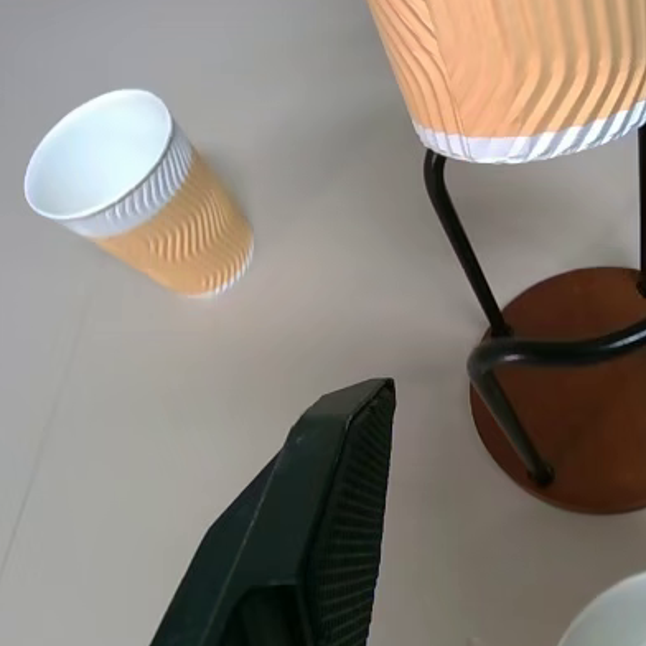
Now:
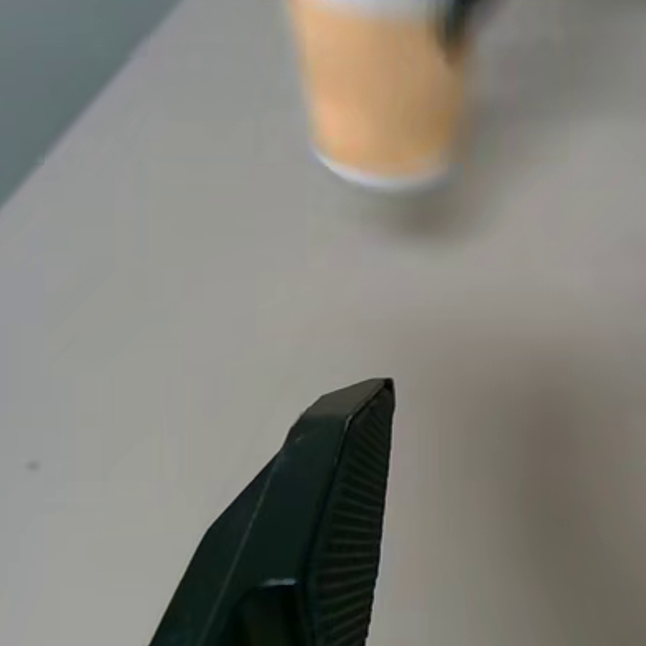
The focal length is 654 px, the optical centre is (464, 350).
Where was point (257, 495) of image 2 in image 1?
on the gripper
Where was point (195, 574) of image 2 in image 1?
on the gripper
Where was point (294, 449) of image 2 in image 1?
on the gripper
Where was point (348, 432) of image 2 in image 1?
on the gripper
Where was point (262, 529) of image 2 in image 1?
on the gripper
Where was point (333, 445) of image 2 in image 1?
on the gripper
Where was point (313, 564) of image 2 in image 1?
on the gripper
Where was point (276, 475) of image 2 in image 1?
on the gripper
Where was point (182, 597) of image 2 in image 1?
on the gripper
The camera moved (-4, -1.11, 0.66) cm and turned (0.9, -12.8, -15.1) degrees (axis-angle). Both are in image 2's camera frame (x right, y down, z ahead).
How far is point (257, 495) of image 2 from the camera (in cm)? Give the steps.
Same point in image 1: it moves with the camera, so can't triangulate
Depth by eye: about 6.9 cm
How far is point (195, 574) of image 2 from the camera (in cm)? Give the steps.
Same point in image 1: it moves with the camera, so can't triangulate
Depth by eye: about 6.3 cm
